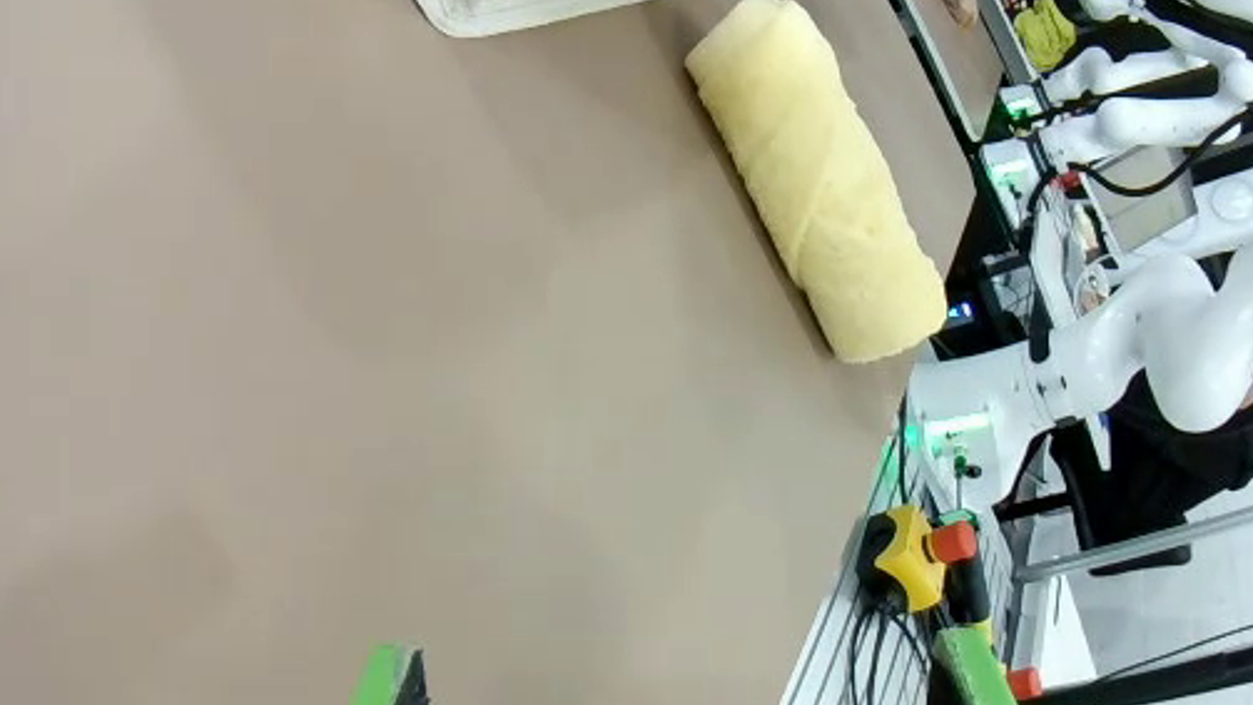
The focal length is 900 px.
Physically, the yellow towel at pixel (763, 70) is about 9 inches in length.
